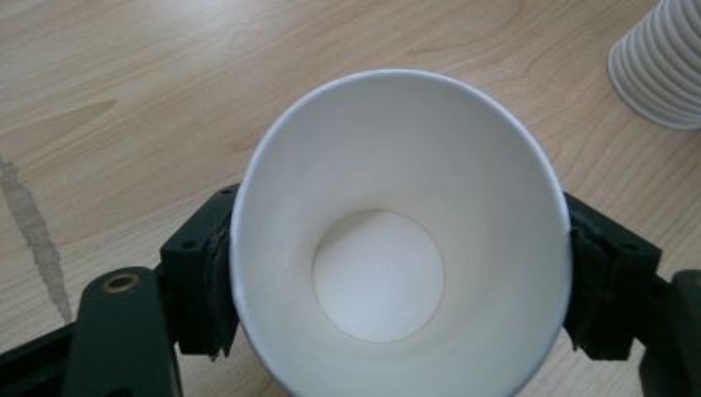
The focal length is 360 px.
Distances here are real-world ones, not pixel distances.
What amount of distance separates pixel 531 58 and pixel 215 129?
19.1 cm

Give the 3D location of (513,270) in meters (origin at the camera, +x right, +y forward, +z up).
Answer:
(0.040, 0.088, -0.018)

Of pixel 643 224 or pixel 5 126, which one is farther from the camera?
pixel 643 224

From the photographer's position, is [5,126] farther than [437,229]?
Yes

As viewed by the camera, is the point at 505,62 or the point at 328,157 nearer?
the point at 328,157

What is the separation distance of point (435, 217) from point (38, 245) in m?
0.16

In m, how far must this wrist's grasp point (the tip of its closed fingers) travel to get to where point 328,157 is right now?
0.03

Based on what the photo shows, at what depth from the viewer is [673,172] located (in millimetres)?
203

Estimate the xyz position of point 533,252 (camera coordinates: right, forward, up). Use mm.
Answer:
(43, 83, -12)

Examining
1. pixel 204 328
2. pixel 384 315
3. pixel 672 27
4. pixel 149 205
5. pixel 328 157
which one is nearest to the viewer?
pixel 204 328

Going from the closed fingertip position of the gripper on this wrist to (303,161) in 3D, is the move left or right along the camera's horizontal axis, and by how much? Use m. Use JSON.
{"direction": "left", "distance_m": 0.022}

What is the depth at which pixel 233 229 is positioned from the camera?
2.87 inches

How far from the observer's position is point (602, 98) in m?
0.22

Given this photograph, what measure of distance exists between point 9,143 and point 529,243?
0.21 meters

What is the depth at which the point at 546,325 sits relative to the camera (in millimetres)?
73

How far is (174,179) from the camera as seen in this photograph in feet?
0.53

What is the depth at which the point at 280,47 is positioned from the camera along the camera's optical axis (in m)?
0.20

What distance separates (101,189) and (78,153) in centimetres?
2.2

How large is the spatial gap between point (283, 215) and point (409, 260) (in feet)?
0.21

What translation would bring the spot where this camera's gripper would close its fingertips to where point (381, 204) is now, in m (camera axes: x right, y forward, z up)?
(0.002, 0.030, 0.000)

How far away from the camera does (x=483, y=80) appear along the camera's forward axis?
20.9 centimetres

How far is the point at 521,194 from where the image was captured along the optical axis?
0.278 feet

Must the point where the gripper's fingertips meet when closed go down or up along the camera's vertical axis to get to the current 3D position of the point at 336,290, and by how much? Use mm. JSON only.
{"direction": "down", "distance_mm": 32}

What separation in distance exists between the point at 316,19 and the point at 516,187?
171 mm

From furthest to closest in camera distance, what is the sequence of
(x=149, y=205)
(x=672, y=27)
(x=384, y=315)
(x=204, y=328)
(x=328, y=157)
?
1. (x=672, y=27)
2. (x=149, y=205)
3. (x=384, y=315)
4. (x=328, y=157)
5. (x=204, y=328)

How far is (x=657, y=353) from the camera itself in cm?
6.1

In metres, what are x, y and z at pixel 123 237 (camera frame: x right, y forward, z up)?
(-0.096, 0.150, -0.016)
